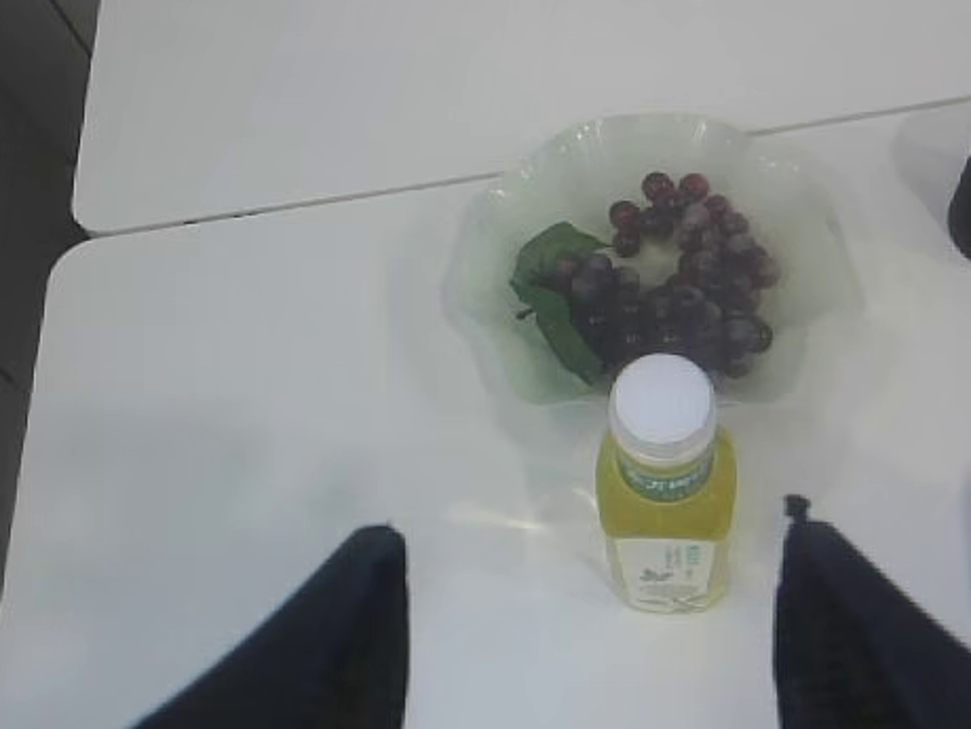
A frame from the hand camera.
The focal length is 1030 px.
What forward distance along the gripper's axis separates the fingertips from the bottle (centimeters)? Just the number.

24.8

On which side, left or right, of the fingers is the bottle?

right

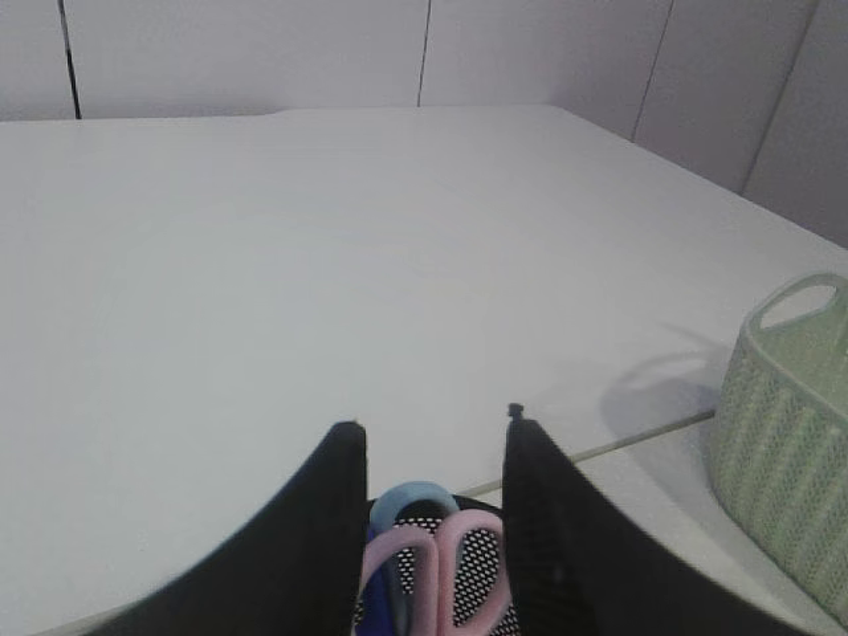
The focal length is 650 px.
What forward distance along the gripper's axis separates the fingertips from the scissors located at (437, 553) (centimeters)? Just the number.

2.1

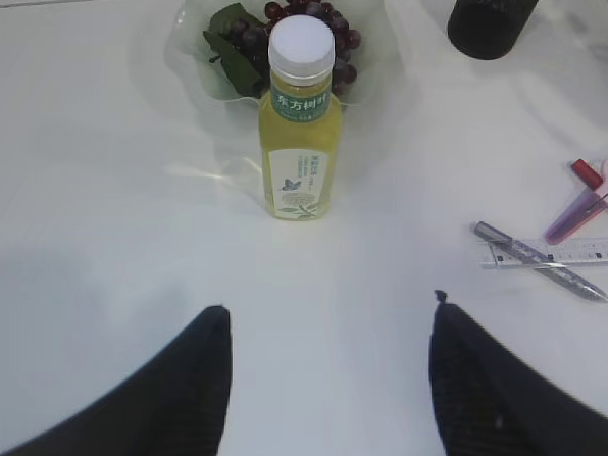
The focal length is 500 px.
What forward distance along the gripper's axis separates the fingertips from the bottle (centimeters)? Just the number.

23.0

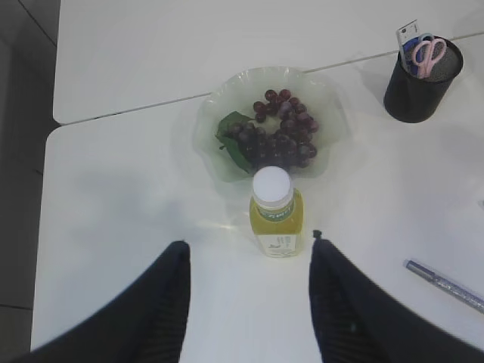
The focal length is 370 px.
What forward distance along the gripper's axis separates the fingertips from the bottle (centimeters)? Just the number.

23.6

